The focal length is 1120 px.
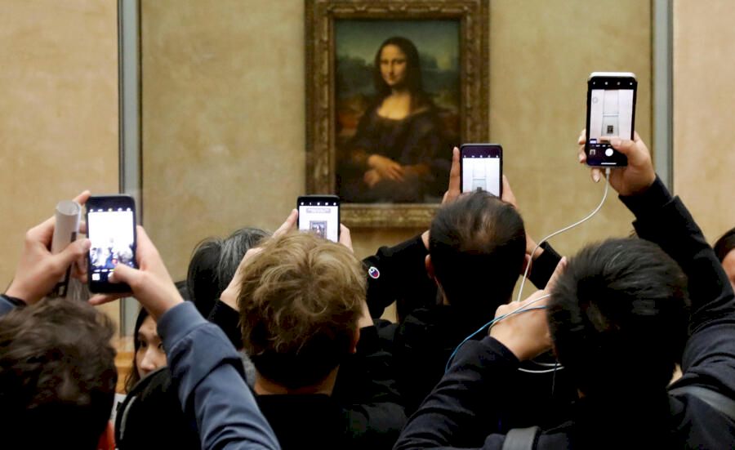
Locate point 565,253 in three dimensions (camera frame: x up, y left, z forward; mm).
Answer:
(-235, -1629, 9180)

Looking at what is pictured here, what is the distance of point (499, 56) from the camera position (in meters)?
8.95

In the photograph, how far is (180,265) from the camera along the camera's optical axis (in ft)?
29.8

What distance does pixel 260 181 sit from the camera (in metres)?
9.08

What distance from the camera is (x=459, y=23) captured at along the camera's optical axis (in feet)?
29.2

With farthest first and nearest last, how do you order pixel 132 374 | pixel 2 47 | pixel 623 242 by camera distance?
pixel 2 47
pixel 132 374
pixel 623 242

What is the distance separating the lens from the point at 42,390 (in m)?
1.84

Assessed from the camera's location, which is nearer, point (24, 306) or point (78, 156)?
point (24, 306)

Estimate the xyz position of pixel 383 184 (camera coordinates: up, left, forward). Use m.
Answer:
(0.33, -0.13, 8.97)

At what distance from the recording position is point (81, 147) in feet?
28.7

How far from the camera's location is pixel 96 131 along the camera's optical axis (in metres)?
8.75

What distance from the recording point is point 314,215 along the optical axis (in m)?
3.93

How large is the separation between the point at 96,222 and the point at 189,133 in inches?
250

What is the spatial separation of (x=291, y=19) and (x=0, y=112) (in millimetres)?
2400

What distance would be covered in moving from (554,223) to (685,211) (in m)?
6.70

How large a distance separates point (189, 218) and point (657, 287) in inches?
289

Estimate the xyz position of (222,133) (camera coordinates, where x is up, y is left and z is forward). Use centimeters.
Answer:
(74, 117, 901)

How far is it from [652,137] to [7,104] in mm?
5106

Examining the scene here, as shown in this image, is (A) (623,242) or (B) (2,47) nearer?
(A) (623,242)

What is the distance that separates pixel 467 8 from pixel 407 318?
641 centimetres

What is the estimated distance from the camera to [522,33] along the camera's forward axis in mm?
8961

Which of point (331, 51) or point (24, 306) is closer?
point (24, 306)

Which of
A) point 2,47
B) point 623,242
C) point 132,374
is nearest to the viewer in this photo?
point 623,242
